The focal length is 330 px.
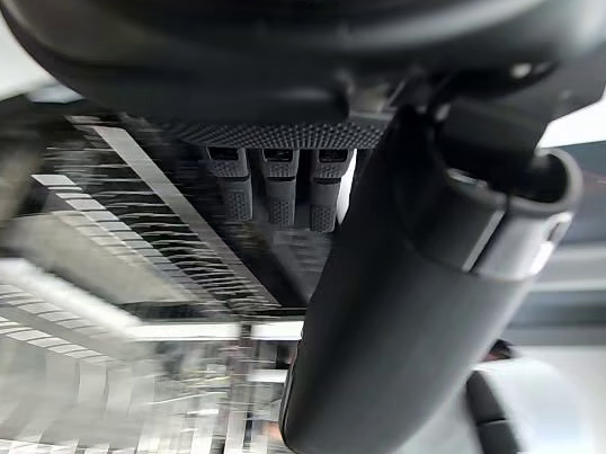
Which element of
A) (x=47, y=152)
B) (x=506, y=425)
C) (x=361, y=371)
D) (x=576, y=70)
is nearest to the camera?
(x=576, y=70)

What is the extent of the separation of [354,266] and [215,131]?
0.131ft

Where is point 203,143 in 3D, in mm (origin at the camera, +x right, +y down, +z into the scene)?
(-23, -19, 80)

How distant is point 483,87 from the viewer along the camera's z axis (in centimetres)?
4.6

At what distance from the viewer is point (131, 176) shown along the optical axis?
360 millimetres

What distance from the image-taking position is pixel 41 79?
0.272 m

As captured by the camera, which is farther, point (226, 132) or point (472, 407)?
point (472, 407)

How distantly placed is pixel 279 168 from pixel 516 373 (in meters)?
0.209

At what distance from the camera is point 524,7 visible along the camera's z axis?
3.9 cm

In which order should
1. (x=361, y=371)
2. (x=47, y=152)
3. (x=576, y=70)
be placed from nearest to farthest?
(x=576, y=70) < (x=361, y=371) < (x=47, y=152)

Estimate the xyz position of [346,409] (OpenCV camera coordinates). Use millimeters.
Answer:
(10, 43, 75)

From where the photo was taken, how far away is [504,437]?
18.5 centimetres

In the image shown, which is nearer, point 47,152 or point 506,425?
point 506,425

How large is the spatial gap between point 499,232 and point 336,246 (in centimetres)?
3.1

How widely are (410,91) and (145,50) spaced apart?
3.5 cm

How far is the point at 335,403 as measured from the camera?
75 mm

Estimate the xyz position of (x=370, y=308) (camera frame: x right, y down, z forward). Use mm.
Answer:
(12, 15, 59)

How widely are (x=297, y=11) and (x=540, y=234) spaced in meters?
0.043

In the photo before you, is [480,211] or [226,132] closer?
[480,211]

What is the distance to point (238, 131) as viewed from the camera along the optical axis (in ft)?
0.242

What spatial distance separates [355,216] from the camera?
0.062 metres

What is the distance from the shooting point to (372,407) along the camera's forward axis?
7.2 cm

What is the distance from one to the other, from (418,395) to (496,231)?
0.130 ft
